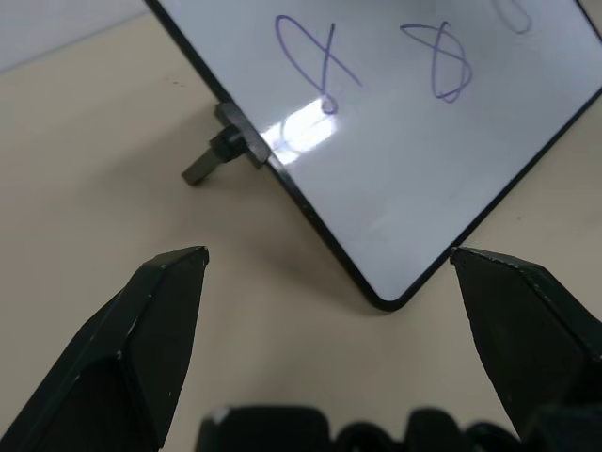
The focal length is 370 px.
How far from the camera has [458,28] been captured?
0.22 meters

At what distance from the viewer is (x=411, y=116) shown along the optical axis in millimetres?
196

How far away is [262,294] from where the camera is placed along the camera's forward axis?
0.19 meters

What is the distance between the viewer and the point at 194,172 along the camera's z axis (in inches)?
9.74

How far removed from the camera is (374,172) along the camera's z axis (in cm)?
18.2

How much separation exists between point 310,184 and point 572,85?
0.697 feet

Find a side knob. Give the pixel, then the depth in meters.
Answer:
(222, 156), 0.158 meters

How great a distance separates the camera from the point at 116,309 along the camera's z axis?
0.07 m

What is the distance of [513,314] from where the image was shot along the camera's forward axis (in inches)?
3.02

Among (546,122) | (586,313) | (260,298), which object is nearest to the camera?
(586,313)

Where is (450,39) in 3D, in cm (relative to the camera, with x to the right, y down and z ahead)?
(8.8, -11.2, 21.7)

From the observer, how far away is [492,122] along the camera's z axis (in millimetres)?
216

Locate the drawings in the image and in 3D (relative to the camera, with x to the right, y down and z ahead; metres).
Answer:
(314, 57), at (0.007, -0.083, 0.181)

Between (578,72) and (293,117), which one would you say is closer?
(293,117)

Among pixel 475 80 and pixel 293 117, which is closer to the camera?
pixel 293 117

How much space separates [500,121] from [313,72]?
0.12m

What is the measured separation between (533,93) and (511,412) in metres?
0.23

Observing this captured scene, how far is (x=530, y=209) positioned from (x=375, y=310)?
0.359ft

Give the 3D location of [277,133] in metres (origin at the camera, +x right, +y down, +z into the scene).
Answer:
(-0.011, -0.043, 0.167)
